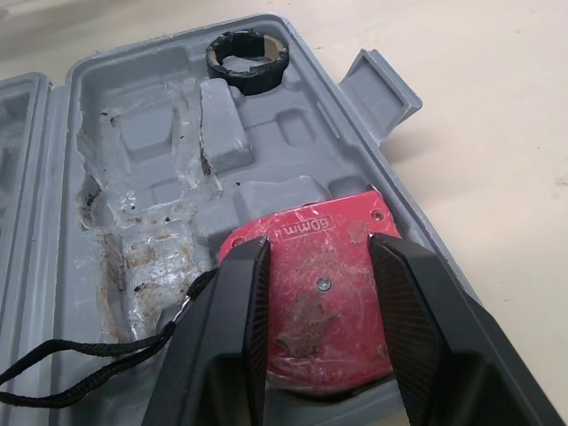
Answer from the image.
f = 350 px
* **estimated depth of the red tape measure at <314, 258>:** 103 millimeters
* **viewer distance to the spot at <148, 285>:** 120 millimeters
* **the spot at <473, 303>–the red tape measure at <314, 258> distance:** 47 millimeters
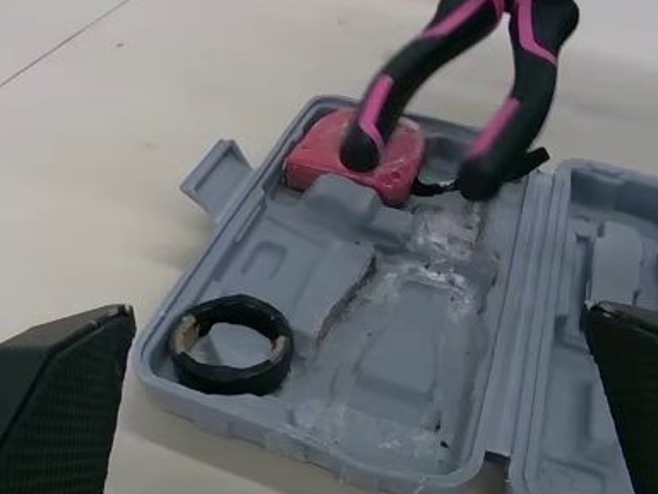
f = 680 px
* **estimated depth of the tape measure at <394, 168>:** 310 millimeters
* **viewer distance to the tape roll at <227, 376>:** 221 millimeters
* **the spot at <245, 179>–the tape measure at <394, 168> distance:** 68 millimeters
